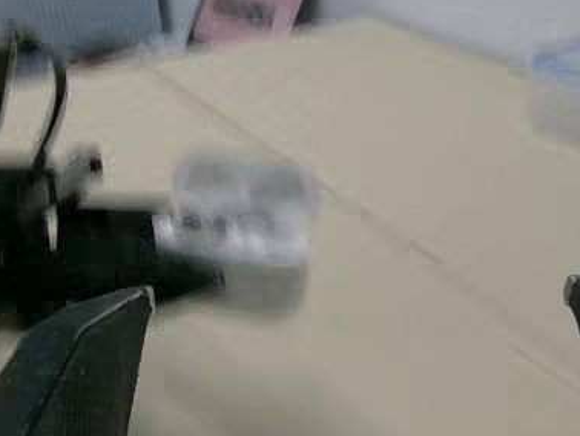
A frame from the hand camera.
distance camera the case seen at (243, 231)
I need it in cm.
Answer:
21 centimeters
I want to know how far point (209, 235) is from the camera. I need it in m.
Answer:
0.21 meters
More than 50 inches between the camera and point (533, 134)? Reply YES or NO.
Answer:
NO
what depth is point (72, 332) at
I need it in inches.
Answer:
3 inches
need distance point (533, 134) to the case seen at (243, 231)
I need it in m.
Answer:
0.47 meters
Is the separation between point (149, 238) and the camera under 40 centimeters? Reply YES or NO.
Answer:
YES
